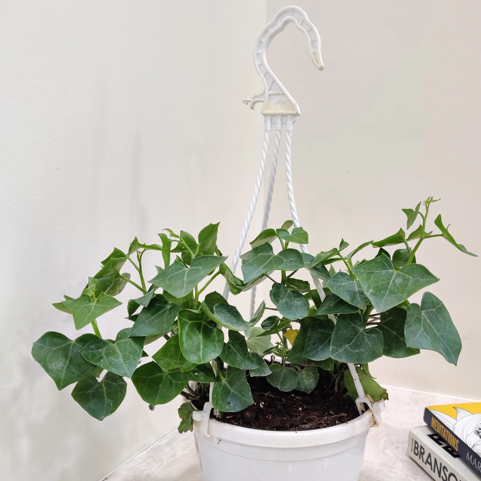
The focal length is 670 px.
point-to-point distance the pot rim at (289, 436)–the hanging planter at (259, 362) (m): 0.073
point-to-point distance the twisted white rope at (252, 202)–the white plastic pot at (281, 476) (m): 0.266
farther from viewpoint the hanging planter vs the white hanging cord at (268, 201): white hanging cord
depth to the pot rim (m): 0.606
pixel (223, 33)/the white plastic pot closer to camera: white plastic pot
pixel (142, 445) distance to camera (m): 0.826
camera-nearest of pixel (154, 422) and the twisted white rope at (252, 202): twisted white rope at (252, 202)
